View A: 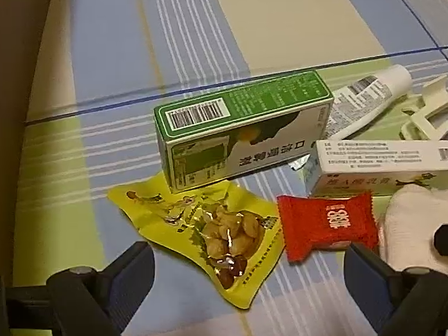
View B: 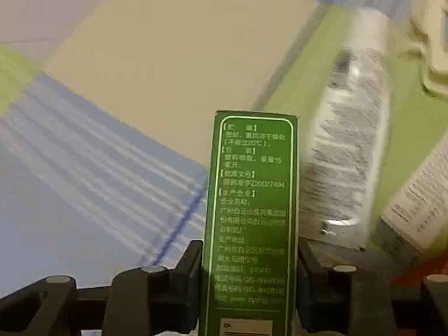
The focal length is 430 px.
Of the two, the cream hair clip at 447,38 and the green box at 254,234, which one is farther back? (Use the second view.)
The cream hair clip.
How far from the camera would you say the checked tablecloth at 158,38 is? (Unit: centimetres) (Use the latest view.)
28.7 centimetres.
